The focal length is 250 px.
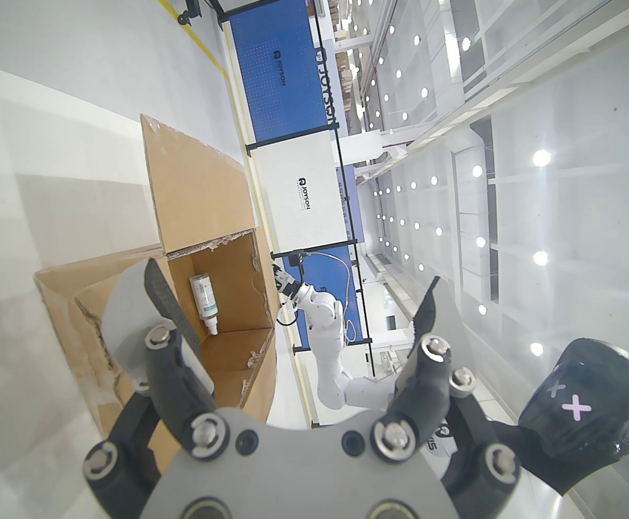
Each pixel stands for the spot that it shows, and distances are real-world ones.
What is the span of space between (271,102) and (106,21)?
198.0 cm

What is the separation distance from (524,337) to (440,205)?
10.669ft

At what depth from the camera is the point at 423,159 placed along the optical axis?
250.69 inches

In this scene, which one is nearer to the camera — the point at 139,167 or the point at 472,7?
the point at 139,167

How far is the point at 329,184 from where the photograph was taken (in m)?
3.07

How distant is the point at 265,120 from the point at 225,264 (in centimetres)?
298.2

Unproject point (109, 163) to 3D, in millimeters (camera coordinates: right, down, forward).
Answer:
(-308, -145, 350)

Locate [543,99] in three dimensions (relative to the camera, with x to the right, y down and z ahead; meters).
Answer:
(3.374, -2.361, 3.560)

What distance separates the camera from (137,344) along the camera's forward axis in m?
0.08

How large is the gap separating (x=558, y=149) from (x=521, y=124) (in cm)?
77.6

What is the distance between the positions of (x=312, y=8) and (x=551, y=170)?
3929mm

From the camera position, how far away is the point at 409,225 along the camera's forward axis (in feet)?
24.19

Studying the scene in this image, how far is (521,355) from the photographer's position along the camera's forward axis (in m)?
4.47

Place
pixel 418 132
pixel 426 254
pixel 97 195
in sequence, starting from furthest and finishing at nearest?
pixel 426 254
pixel 418 132
pixel 97 195

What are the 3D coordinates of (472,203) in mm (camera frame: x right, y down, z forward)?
(3214, -1142, 5138)

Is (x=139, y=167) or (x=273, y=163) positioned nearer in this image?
(x=139, y=167)

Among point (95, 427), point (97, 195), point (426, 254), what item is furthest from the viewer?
point (426, 254)

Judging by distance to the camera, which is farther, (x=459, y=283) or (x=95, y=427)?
(x=459, y=283)

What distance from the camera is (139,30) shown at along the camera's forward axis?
4.518 feet

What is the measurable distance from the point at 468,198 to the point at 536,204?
139.9 centimetres

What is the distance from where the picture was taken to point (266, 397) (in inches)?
17.31

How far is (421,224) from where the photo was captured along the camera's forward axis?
269.90 inches

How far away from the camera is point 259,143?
9.857ft
